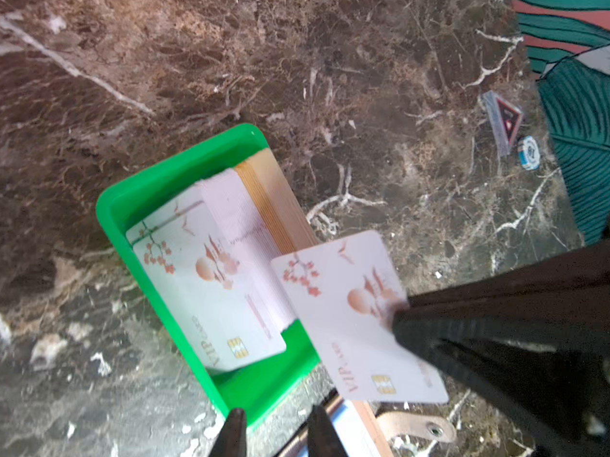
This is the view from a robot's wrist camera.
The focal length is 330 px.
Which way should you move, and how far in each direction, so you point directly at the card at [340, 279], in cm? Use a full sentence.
Pointing the fingers straight at the card at [340, 279] calls for a shift of 2.9 cm to the right and 1.1 cm up.
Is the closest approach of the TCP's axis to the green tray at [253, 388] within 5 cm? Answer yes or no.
no
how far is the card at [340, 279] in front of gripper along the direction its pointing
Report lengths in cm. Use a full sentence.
Measured along the approach axis, the fingertips are short of the card at [340, 279] by 5.4 cm.
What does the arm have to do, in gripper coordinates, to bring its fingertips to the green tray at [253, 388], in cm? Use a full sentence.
Move the gripper 1.0 cm to the left, 6.4 cm down and 6.6 cm forward.
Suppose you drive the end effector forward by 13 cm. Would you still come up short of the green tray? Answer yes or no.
no
